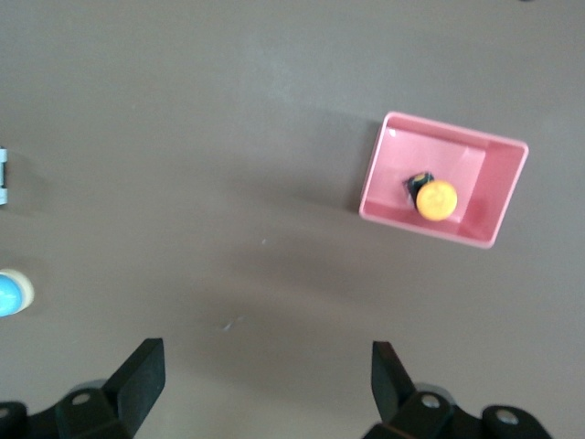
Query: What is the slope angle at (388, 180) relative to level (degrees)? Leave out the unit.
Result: 0
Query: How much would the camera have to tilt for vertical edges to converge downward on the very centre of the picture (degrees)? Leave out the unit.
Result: 14
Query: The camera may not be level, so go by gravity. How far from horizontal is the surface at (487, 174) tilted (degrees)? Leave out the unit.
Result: 85
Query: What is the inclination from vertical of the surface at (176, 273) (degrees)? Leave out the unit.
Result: 90
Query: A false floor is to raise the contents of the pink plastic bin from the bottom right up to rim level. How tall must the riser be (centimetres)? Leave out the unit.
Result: 6.9
